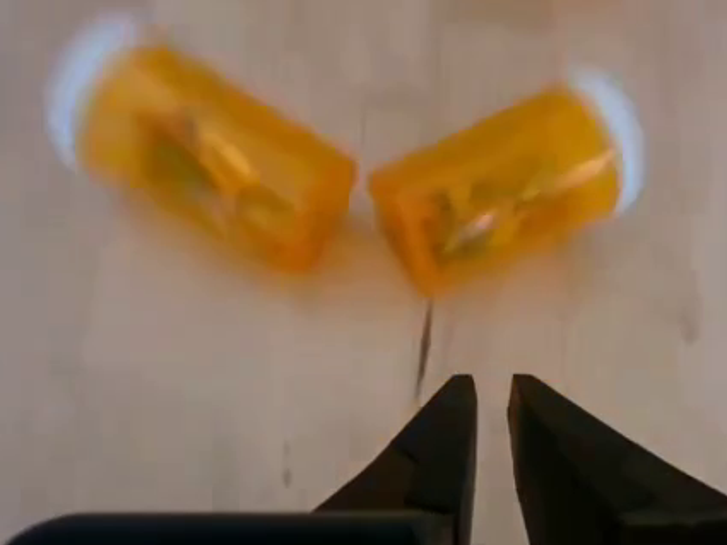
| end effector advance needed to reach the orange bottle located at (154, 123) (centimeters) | 5.1 |
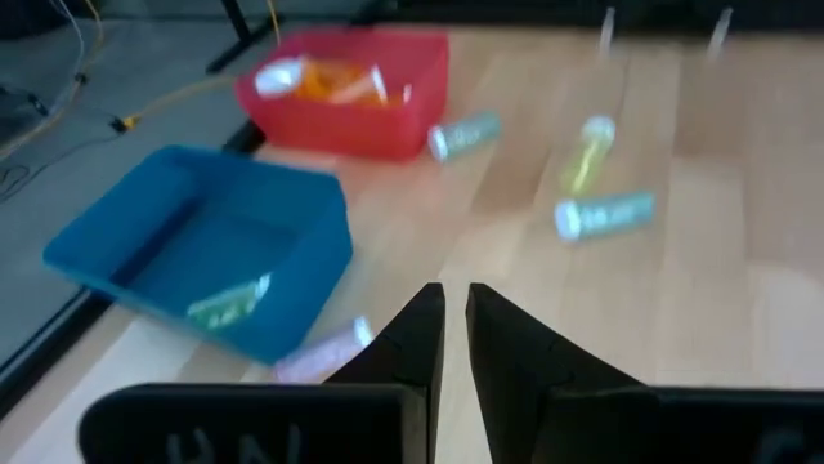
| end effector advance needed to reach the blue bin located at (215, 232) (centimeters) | 24.2 |
